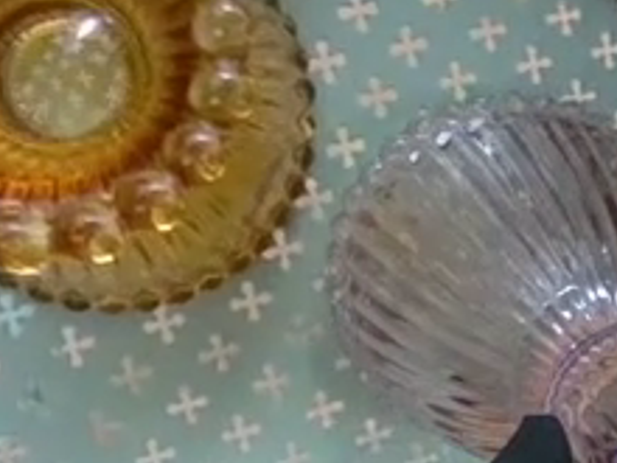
### How far is the spot at column 351, row 130 to the pale green perforated stand at column 172, row 453?
about 7.0 centimeters

### I want to know how far the pale green perforated stand at column 172, row 453 is from the camera.
about 17.8 centimeters

### The spot at column 351, row 130 is how far from the camera?
about 17.7 centimeters

### What distance is there between the spot at column 116, row 310 and the spot at column 110, row 12?
about 9.1 centimeters

### Looking at this photo, what's the depth of the spot at column 180, row 105?
about 8.7 centimeters

